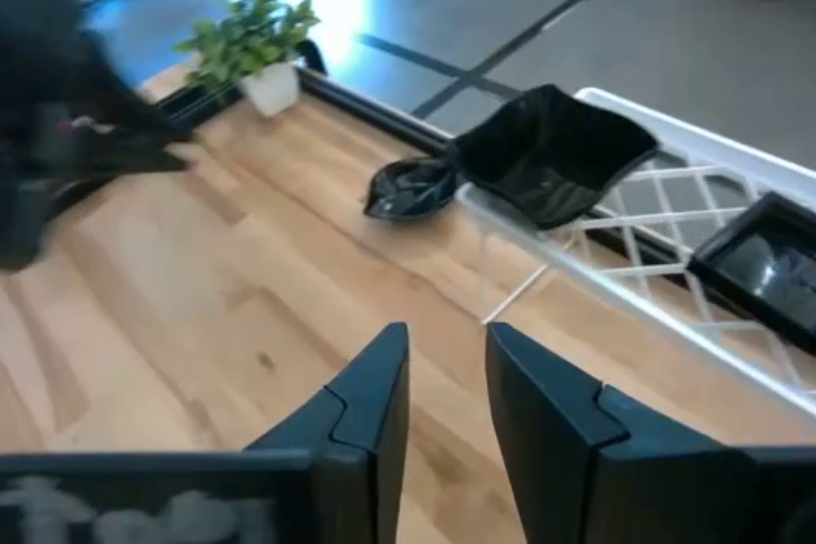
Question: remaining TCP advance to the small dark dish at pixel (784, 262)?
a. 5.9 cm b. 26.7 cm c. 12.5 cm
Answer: c

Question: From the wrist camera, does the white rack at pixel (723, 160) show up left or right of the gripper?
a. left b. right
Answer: b

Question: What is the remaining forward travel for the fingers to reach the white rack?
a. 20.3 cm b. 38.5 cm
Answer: a

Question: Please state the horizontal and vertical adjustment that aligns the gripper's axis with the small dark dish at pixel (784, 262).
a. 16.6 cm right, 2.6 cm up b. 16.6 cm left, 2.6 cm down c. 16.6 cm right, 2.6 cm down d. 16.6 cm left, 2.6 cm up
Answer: c

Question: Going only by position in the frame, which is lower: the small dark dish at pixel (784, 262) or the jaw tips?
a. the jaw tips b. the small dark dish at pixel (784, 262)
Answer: a

